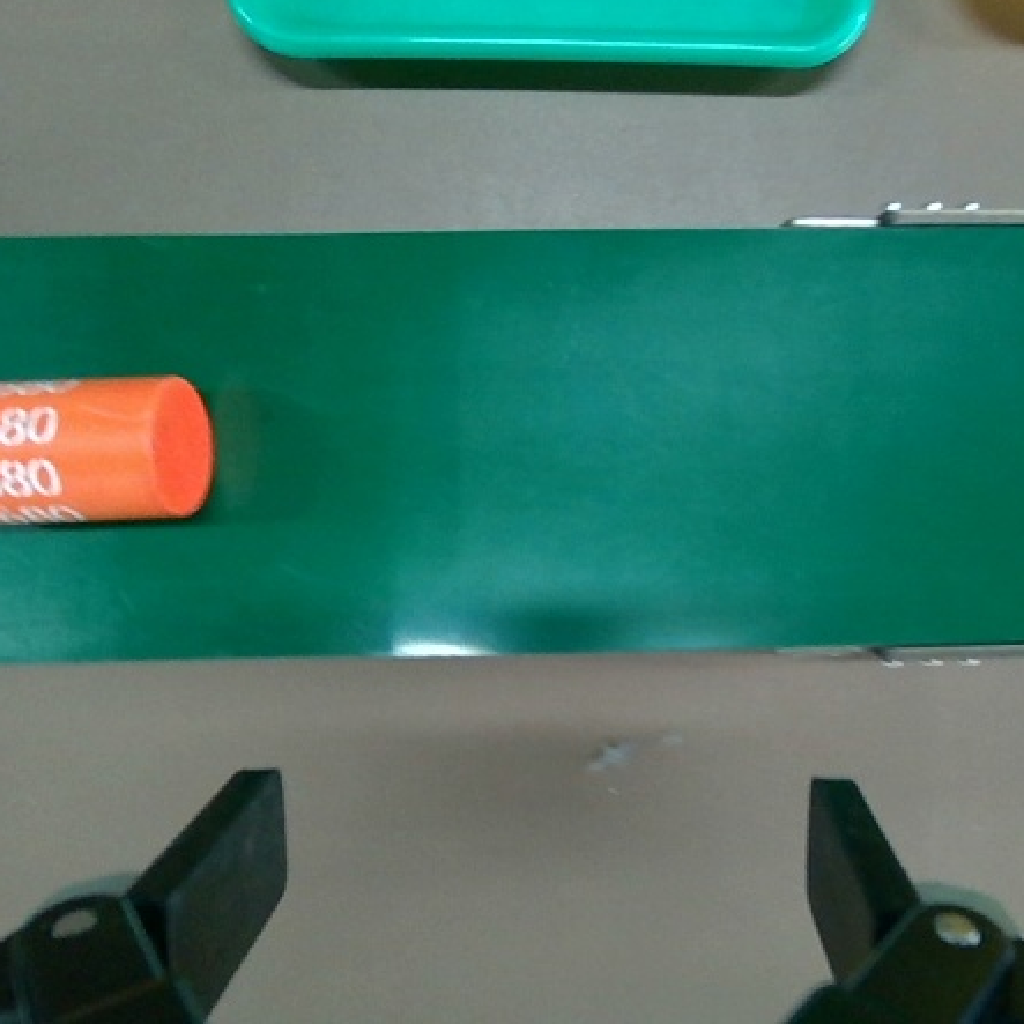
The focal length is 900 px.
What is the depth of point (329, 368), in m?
0.31
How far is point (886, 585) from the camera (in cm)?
32.1
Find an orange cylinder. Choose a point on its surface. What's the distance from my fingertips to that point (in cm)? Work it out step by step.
Where the fingertips would meet: at (555, 799), depth ≈ 16.4 cm
Orange cylinder: at (47, 447), depth ≈ 26.4 cm
Forward = object depth - fingertip depth = 26.4 - 16.4 = 10.0 cm
Right of the fingertips ≈ -15.8 cm
Down from the fingertips ≈ -6.8 cm
Distance = √(forward² + right² + down²) = √(10.0² + (-15.8)² + (-6.8)²) = 19.9 cm
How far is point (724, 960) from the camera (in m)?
0.40
